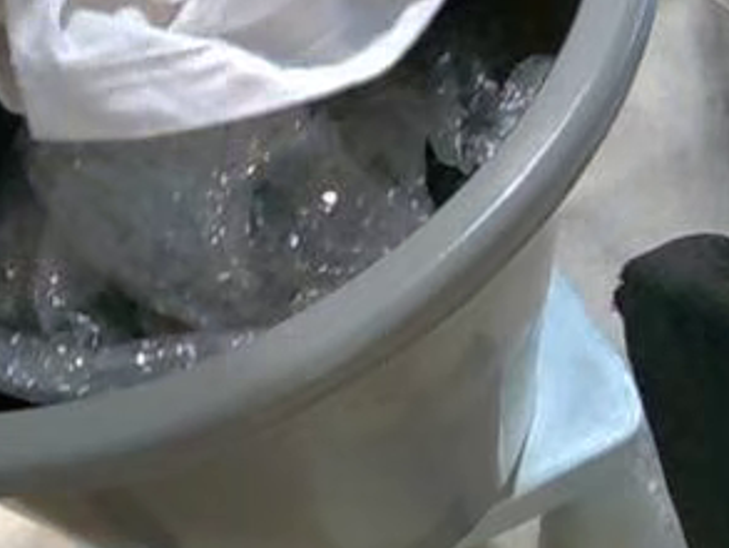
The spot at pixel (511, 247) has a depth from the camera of 22.5 centimetres.
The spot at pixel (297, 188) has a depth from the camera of 24.6 centimetres.
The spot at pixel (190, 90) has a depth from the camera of 23.2 centimetres.
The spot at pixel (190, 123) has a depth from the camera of 23.7 centimetres.
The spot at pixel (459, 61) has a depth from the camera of 29.4 centimetres.
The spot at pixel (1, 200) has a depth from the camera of 25.7 centimetres.
